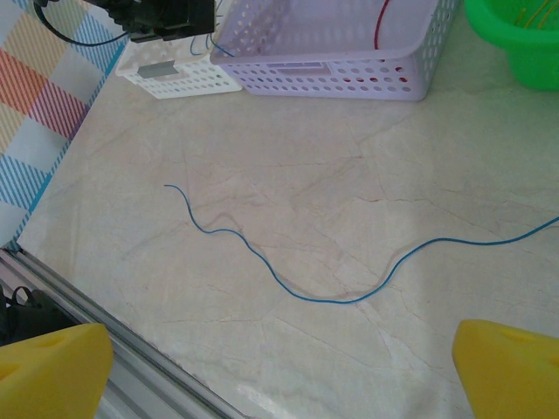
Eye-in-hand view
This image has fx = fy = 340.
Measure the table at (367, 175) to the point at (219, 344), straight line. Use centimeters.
Around 23.4 cm
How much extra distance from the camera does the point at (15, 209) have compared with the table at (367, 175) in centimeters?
Around 35.1 cm
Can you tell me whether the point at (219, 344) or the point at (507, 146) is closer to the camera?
The point at (507, 146)
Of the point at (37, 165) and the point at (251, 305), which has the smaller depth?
The point at (251, 305)
